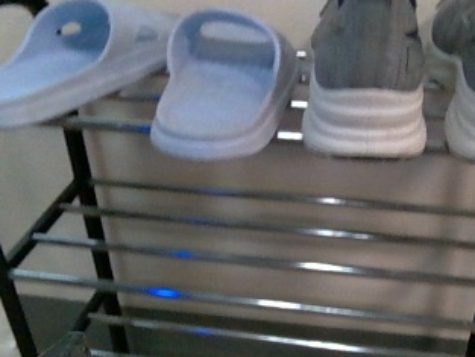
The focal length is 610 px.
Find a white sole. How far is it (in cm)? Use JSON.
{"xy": [349, 122], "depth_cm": 37.3}
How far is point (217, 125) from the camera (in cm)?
40.8
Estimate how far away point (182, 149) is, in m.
0.42
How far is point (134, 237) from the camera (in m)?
0.73
